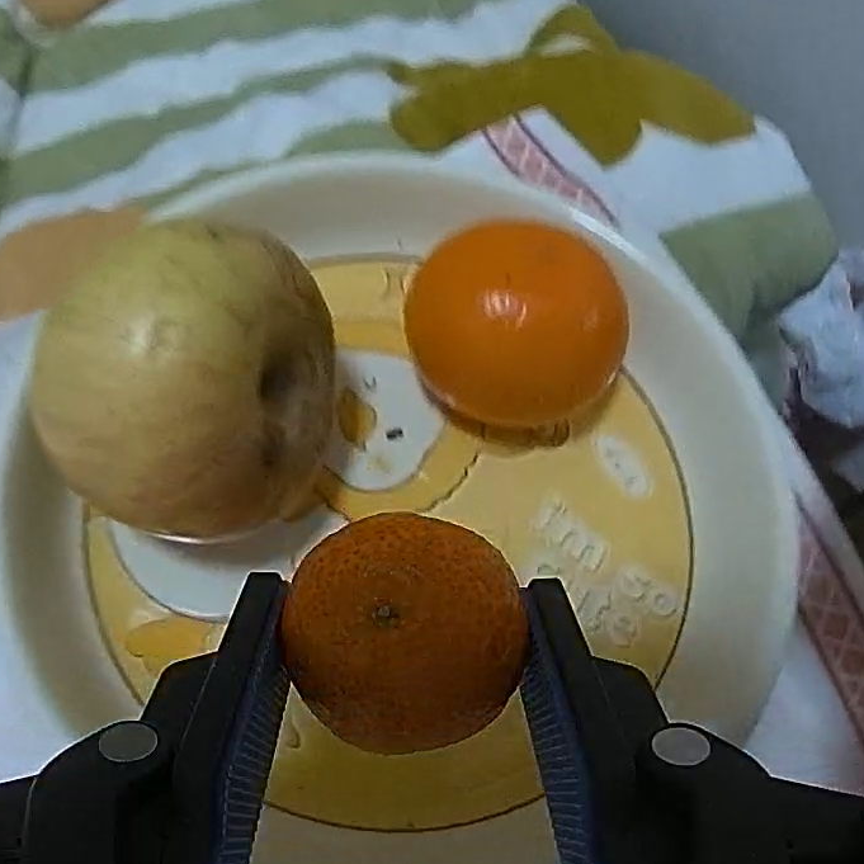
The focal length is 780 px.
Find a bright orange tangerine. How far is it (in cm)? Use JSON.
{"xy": [518, 322], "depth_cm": 18.6}
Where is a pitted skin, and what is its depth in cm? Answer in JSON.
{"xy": [404, 633], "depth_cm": 9.6}
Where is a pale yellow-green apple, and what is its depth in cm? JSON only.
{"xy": [182, 382], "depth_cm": 14.0}
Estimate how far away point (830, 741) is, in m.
0.183
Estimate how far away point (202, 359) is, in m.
0.141
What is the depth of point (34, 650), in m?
0.148
